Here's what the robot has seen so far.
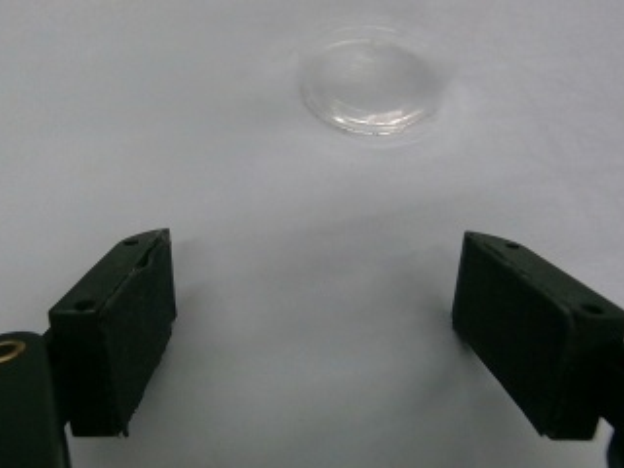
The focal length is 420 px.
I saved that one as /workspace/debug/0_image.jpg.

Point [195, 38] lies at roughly 0.15 metres from the camera.
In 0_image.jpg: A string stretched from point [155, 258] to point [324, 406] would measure 0.05 metres.
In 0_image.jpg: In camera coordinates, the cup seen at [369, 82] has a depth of 0.15 metres.
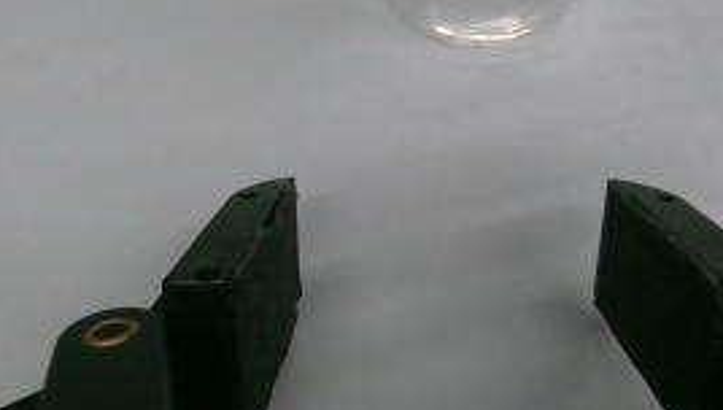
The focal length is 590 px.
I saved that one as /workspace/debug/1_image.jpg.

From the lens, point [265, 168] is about 0.13 metres away.
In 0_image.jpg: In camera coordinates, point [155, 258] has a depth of 0.08 metres.
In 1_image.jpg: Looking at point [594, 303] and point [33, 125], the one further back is point [33, 125].
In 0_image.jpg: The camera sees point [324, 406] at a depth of 0.10 metres.
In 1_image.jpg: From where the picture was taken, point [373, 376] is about 0.11 metres away.
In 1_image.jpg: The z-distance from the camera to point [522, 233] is 0.12 metres.
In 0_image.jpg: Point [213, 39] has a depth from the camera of 0.15 metres.
